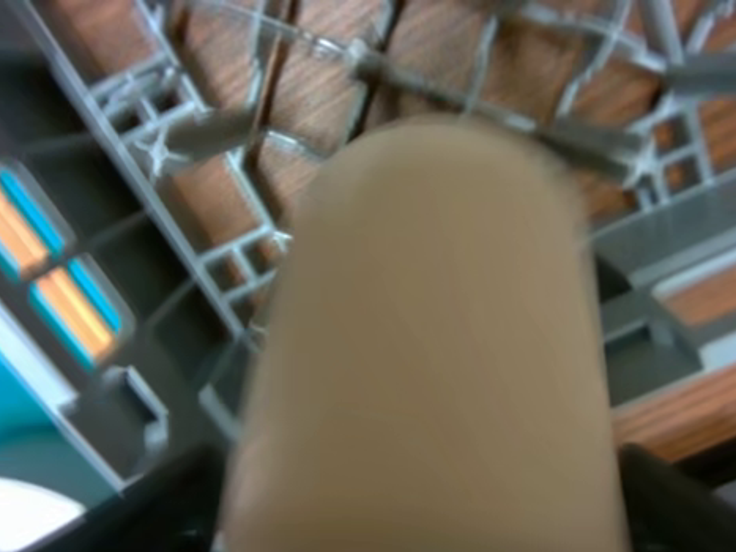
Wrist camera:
How far away is the pale cup located at (437, 330) from the hand's fingertips? (Unit: centimeters)

about 3.3 cm

